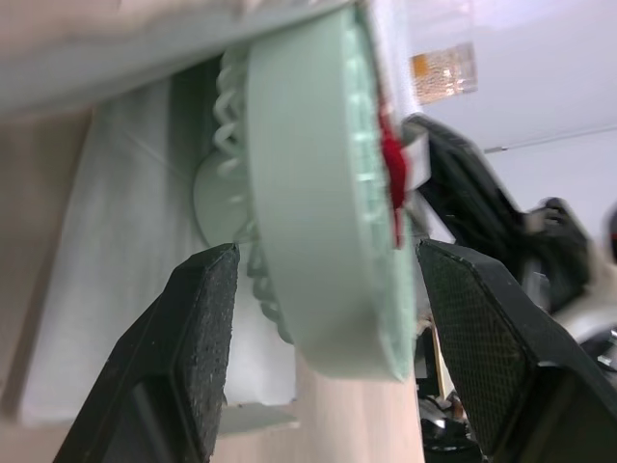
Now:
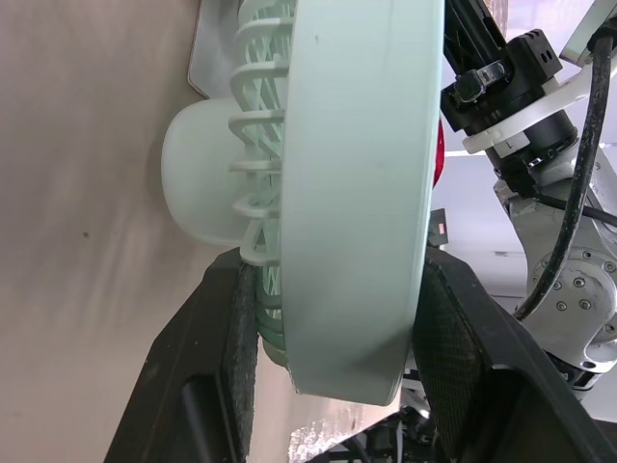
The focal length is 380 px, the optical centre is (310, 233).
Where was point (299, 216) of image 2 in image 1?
moved
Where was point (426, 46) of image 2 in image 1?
moved
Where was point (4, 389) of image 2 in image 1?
out of view
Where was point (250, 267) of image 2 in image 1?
on the gripper
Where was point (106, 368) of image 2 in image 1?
out of view
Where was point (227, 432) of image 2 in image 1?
on the gripper
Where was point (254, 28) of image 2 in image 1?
moved
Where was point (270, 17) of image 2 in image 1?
moved
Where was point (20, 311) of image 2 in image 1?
out of view
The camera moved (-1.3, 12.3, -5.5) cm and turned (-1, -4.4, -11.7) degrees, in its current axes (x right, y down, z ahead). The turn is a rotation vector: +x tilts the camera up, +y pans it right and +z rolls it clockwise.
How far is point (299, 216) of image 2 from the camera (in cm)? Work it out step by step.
In image 1: it moved, so can't triangulate
Depth by eye ≈ 6.5 cm
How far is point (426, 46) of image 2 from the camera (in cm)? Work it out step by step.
In image 1: it moved, so can't triangulate
Depth by eye ≈ 6.2 cm
